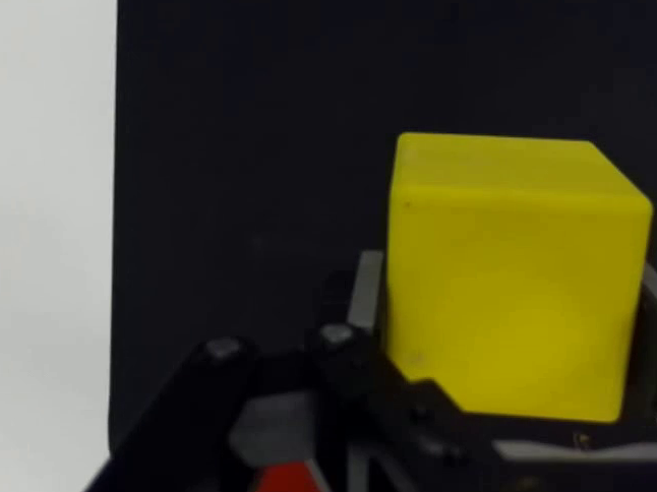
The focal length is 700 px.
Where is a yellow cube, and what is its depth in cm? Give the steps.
Pixel: (516, 214)
Opposite edges: (387, 266), (639, 285)
Apparent size = sqrt((639 - 387)^2 + (285 - 266)^2) = 253 px
True size: about 5.2 cm
Distance from the camera = focal length * true size / apparent size = 700 * 5.2 / 253 = 14.4 cm
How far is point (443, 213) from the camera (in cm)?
14.2
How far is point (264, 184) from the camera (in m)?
0.412
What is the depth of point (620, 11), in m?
0.357
